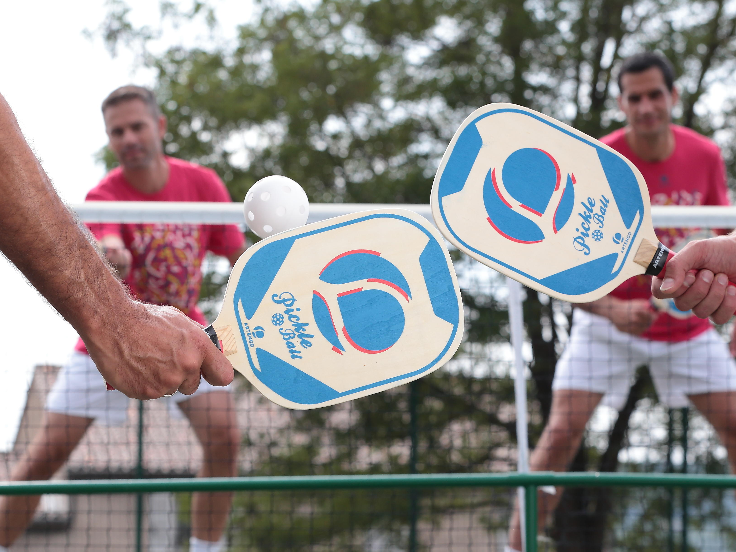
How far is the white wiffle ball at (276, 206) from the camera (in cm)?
218.2
